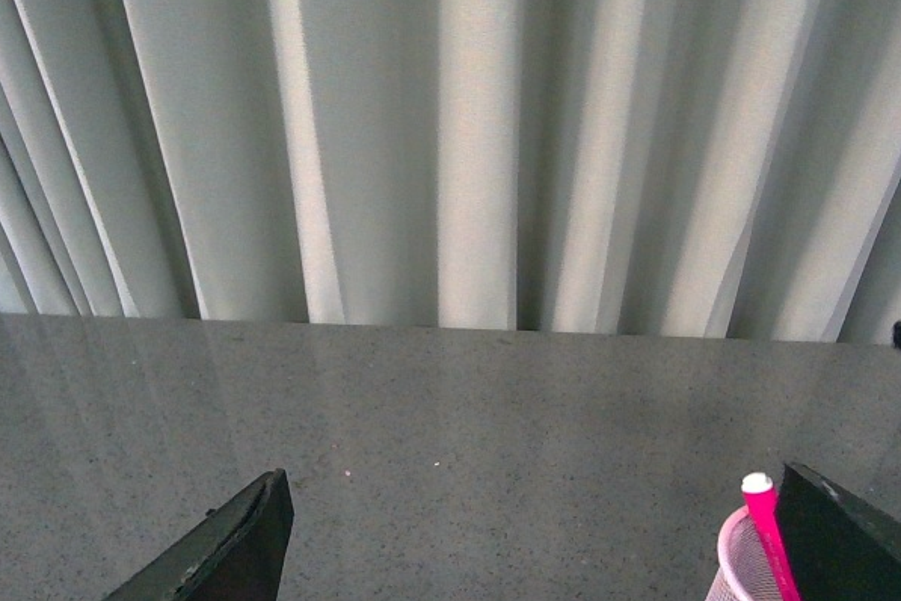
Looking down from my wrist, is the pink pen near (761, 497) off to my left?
No.
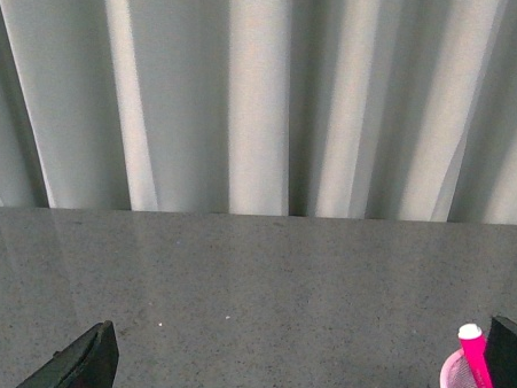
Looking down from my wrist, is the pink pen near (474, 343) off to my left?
No.
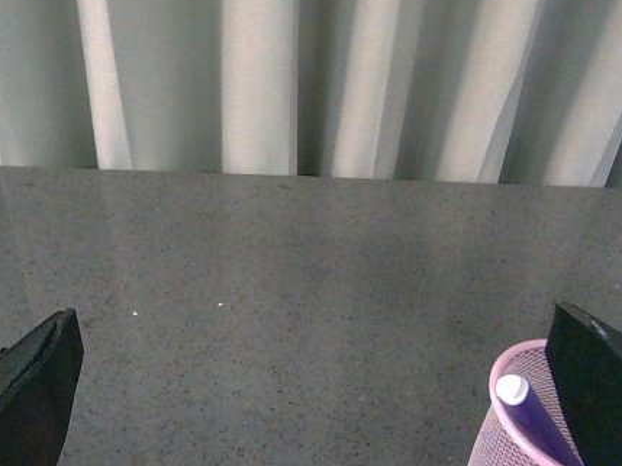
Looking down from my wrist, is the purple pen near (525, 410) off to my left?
No.
